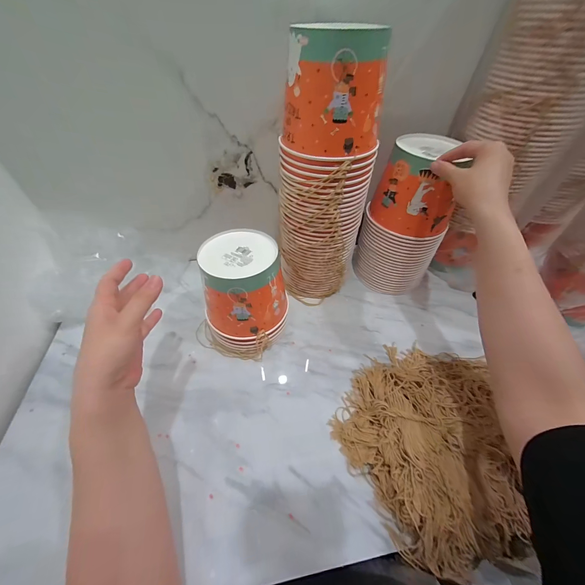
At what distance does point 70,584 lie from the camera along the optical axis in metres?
0.231

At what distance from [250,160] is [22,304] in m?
0.484

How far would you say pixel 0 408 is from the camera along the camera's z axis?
41.0cm

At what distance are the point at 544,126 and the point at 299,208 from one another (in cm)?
39.5

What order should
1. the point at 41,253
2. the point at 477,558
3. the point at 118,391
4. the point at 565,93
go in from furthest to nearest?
the point at 41,253, the point at 565,93, the point at 477,558, the point at 118,391

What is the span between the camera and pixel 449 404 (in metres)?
0.391

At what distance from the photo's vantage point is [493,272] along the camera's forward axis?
32.0cm

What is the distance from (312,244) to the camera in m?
0.491

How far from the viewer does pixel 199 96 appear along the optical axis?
0.435 meters

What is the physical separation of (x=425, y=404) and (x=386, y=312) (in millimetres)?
216

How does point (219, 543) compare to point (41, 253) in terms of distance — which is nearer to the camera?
point (219, 543)

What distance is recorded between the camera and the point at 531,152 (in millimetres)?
423

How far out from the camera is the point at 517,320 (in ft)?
0.976

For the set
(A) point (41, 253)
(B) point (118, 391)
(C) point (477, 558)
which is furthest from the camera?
(A) point (41, 253)

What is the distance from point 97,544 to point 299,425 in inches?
10.36

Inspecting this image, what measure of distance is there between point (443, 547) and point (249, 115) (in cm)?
69.6

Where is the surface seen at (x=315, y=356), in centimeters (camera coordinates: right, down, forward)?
(4.3, 12.1, 49.1)

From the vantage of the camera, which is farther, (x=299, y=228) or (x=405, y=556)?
(x=299, y=228)

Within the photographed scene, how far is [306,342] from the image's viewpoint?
0.515 m

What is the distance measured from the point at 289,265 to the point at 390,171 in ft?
0.860

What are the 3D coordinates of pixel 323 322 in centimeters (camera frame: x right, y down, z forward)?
(6.5, 6.3, 54.6)

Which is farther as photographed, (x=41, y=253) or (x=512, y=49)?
(x=41, y=253)

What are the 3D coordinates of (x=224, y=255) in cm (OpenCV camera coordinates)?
(-11.2, -6.2, 43.0)
